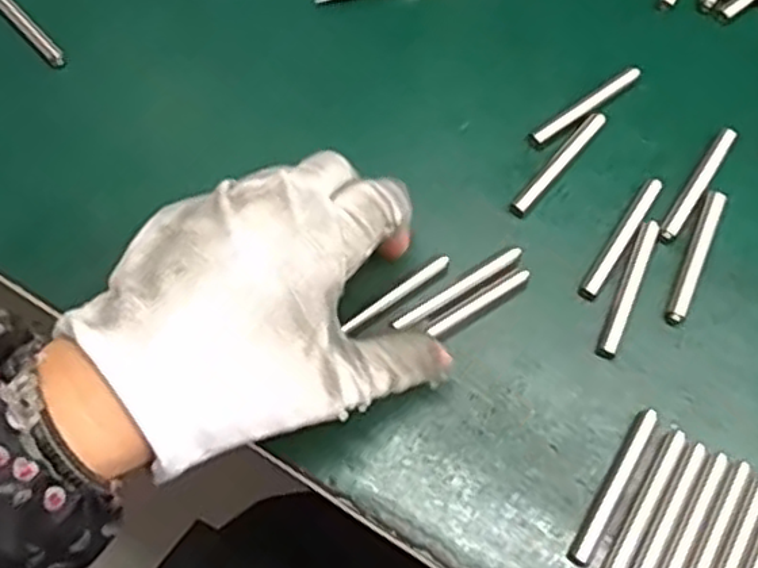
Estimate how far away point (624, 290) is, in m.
0.31
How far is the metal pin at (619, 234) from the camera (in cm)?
32.6
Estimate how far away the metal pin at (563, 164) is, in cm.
34.2
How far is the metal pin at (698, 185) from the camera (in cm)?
33.4
